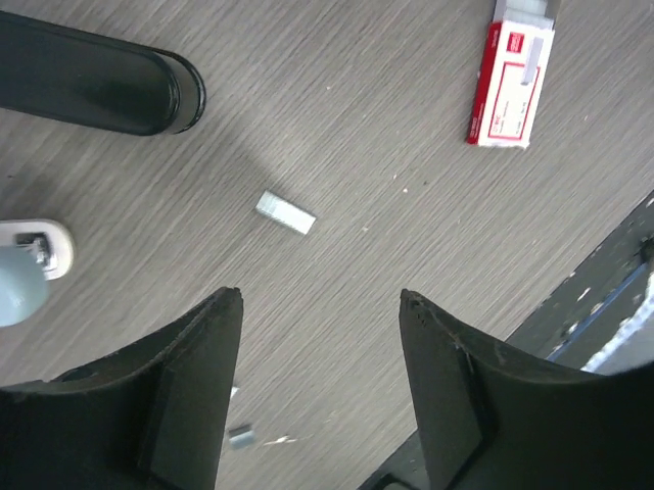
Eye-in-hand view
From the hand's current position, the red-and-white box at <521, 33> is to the right.
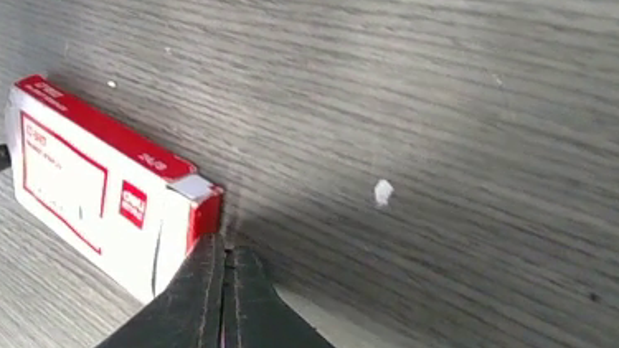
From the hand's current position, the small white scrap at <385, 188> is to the right.
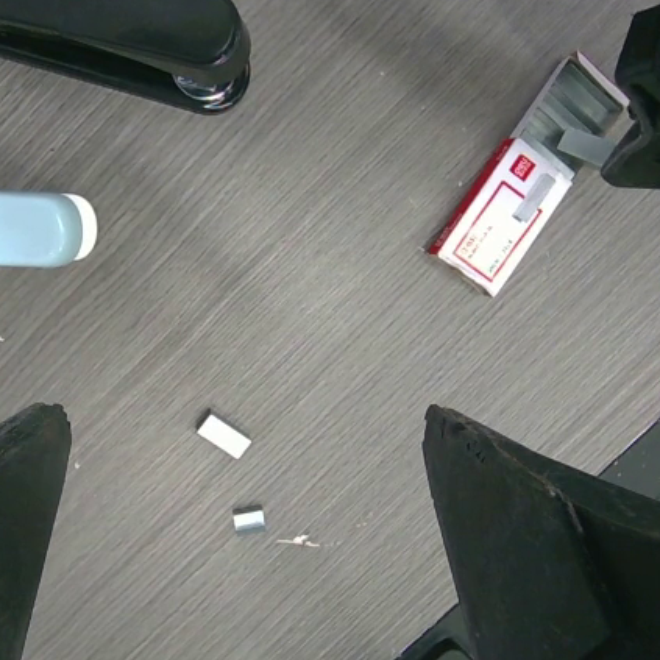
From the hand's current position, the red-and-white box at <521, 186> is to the right.
